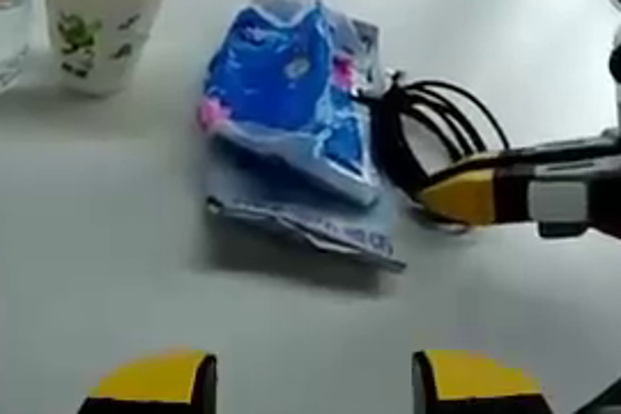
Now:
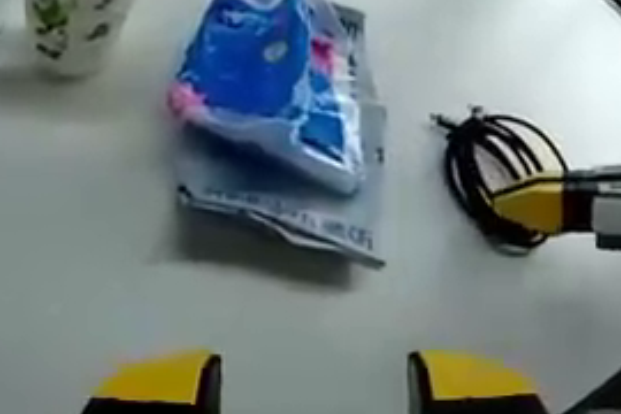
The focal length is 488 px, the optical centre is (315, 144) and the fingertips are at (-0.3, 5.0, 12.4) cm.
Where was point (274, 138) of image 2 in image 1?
[298, 151]
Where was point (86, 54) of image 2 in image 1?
[111, 72]
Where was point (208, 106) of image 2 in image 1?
[234, 120]
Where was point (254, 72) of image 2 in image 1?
[277, 88]
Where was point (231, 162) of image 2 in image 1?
[256, 173]
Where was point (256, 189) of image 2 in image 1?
[280, 200]
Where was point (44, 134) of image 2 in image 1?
[70, 150]
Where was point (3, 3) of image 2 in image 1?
[27, 24]
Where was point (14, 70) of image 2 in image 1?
[40, 88]
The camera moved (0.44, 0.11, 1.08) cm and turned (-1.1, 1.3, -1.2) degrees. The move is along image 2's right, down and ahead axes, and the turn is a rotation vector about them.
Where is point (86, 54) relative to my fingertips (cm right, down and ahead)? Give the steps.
Match in image 1: (111, 72)
Lens distortion: too large to triangulate
Estimated depth ≈ 23.3 cm
Right of the camera ≈ -12.1 cm
Down from the camera ≈ -4.7 cm
Offset = (right, down, depth) - fingertips = (-12.1, -4.7, 23.3) - (-0.3, 5.0, 12.4) = (-11.8, -9.7, 10.9) cm
Between the fingers? no
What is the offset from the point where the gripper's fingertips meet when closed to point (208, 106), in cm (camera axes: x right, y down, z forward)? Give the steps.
Match in image 1: (234, 120)
Lens distortion: too large to triangulate
Estimated depth ≈ 24.2 cm
Right of the camera ≈ -5.5 cm
Down from the camera ≈ -1.9 cm
Offset = (right, down, depth) - fingertips = (-5.5, -1.9, 24.2) - (-0.3, 5.0, 12.4) = (-5.2, -6.9, 11.8) cm
Between the fingers? no
